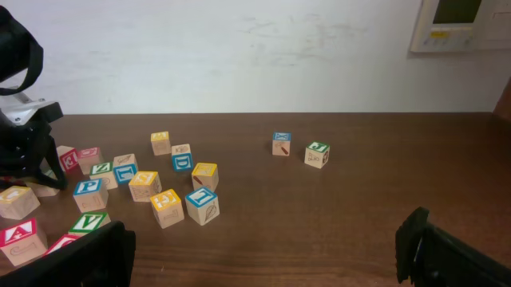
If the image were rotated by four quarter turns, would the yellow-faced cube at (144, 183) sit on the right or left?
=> left
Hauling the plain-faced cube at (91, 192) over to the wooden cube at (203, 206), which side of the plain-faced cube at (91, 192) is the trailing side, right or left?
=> left
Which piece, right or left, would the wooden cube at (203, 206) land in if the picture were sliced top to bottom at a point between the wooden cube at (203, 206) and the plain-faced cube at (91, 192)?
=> right
